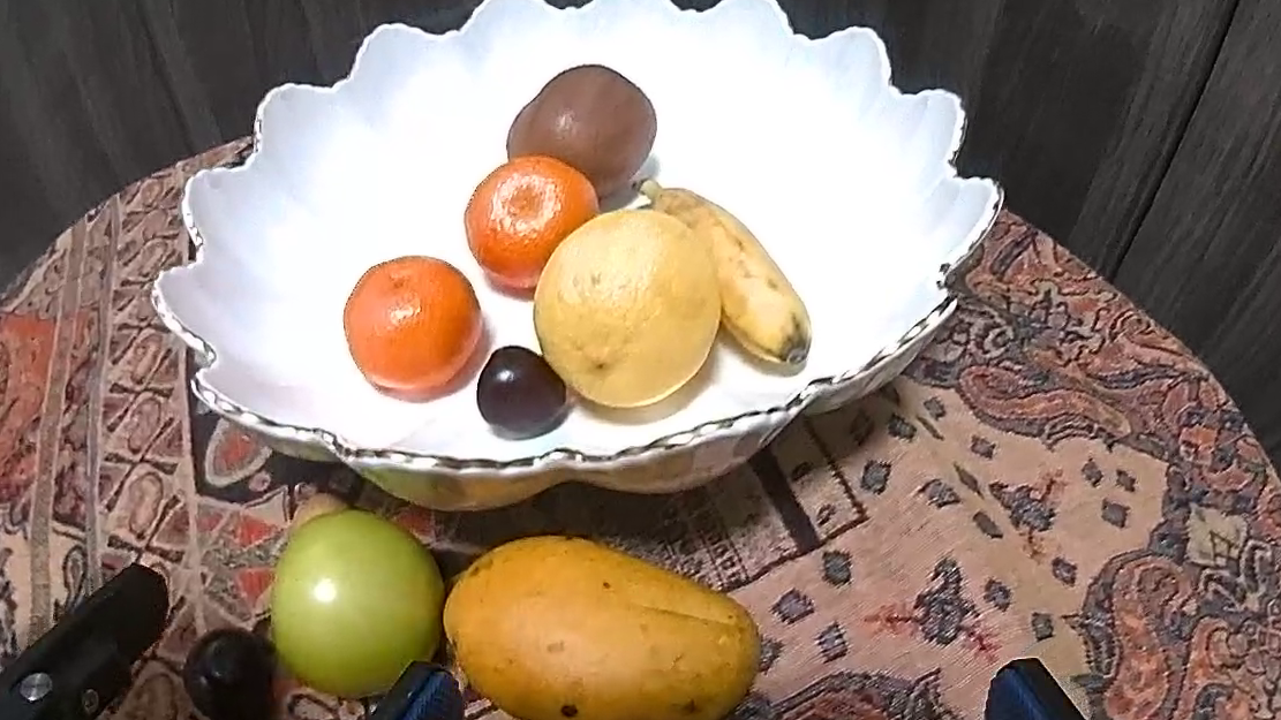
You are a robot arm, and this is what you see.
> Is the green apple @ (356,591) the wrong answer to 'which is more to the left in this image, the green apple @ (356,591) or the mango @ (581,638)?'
no
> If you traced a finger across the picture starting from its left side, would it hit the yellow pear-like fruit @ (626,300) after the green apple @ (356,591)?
yes
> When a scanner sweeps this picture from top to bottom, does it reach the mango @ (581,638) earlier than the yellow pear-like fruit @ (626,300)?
no
